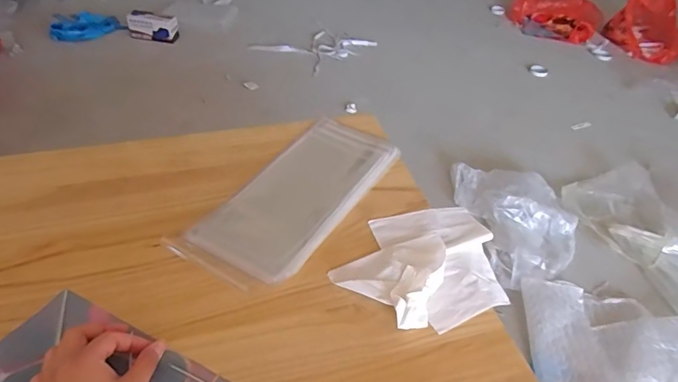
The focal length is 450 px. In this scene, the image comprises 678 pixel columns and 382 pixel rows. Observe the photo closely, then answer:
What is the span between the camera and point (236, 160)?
714mm

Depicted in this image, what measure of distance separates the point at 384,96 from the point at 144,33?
111.9 cm

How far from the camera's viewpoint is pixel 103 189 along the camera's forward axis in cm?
66.0

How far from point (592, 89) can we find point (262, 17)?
1582 millimetres

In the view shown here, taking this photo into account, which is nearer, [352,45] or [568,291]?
[568,291]

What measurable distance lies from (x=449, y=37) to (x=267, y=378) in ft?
7.075

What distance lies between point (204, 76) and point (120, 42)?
49.6 centimetres

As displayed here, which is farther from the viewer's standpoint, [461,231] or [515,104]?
[515,104]

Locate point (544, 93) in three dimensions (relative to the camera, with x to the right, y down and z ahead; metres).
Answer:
(0.873, -0.414, 1.915)

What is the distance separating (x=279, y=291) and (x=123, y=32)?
6.434 feet

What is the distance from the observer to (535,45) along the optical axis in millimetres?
2193

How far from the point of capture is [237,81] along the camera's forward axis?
5.917ft

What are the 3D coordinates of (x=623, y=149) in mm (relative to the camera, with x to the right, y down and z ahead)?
(1074, -157, 1705)

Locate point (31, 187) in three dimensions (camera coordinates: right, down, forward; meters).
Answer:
(-0.446, -0.006, 0.655)

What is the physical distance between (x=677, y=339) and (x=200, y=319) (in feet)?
3.670

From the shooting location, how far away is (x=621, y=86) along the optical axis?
1.890 m

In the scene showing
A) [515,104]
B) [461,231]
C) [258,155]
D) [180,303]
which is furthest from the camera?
[515,104]

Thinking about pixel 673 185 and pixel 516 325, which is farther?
pixel 673 185

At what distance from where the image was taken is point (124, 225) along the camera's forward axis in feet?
1.999

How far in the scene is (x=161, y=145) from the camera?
711mm

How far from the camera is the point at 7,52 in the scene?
71.99 inches

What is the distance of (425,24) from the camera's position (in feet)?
7.810

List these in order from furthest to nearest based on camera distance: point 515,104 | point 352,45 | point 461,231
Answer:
point 352,45, point 515,104, point 461,231
